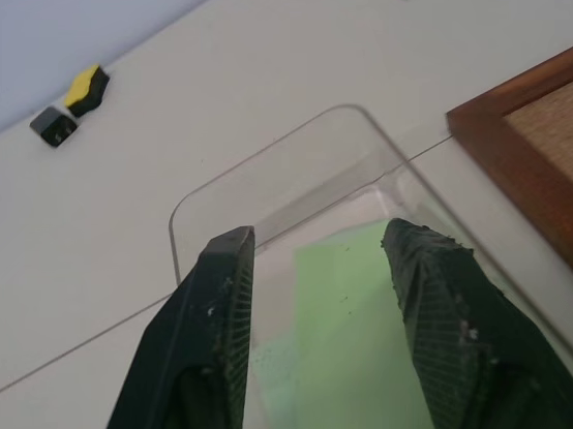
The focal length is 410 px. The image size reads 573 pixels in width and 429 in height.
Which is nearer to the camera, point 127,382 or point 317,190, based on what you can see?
point 127,382

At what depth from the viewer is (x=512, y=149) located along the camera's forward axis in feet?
0.597

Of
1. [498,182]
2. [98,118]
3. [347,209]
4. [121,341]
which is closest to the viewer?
[498,182]

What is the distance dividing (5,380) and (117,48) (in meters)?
0.411

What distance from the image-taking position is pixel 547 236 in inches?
6.32

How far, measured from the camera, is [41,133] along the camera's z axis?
1.440 ft

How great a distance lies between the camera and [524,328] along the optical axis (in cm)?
6.2

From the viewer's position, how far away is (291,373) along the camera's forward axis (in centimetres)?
17.5

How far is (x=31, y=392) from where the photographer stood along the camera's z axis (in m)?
0.254

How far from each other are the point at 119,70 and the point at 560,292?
516mm

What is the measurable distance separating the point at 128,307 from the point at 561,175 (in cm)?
24.1

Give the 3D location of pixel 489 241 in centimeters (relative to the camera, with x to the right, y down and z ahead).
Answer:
(8.6, 1.1, 17.3)

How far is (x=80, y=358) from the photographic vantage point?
0.251 meters

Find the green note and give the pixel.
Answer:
[347,345]

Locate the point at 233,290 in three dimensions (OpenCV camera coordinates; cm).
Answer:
(-0.9, 1.3, 7.1)

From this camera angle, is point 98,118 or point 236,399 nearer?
point 236,399

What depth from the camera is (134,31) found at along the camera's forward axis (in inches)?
20.07
